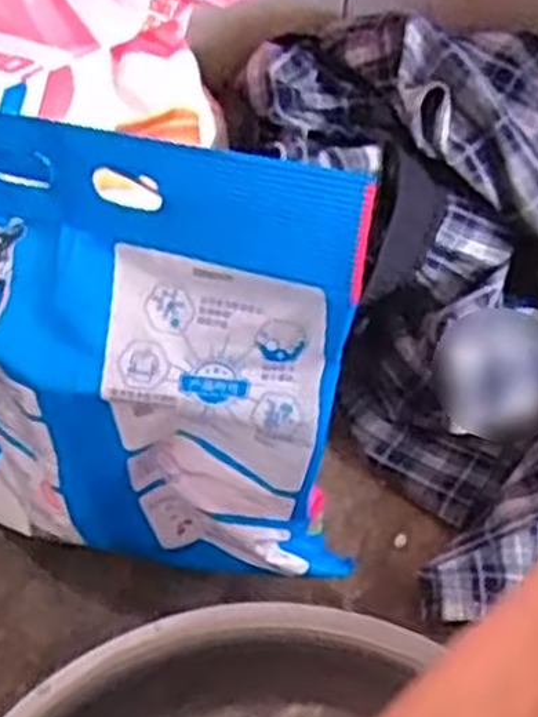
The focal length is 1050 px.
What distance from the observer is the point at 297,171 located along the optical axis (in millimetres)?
466

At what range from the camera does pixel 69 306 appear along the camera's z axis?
0.519m

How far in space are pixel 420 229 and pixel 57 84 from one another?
23.4 centimetres

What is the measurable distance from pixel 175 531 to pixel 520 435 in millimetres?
224

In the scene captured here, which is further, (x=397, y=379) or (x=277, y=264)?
(x=397, y=379)

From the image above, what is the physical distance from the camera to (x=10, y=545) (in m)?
0.677

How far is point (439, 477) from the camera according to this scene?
2.280 ft

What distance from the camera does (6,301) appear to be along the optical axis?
0.526 metres

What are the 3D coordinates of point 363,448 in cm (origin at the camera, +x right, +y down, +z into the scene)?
(6.4, 6.1, 70.8)

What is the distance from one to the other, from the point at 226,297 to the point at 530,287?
0.309 meters

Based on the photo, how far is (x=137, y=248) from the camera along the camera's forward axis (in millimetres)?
509

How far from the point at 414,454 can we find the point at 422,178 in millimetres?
179

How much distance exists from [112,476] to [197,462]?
48 mm

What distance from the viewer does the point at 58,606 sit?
2.167ft

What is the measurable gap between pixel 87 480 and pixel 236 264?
0.160 metres

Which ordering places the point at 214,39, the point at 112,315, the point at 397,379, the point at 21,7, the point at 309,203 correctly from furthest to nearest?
the point at 214,39 → the point at 397,379 → the point at 21,7 → the point at 112,315 → the point at 309,203

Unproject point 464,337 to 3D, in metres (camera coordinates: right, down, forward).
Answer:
(0.114, -0.012, 0.615)

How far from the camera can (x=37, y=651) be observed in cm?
64.7

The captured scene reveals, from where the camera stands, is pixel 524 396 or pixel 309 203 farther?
pixel 524 396

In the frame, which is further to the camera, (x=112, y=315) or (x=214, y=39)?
(x=214, y=39)

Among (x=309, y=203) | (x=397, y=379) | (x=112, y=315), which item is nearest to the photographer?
(x=309, y=203)

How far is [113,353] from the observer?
0.515 metres

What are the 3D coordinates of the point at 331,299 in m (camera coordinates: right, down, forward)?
(0.029, -0.026, 0.484)
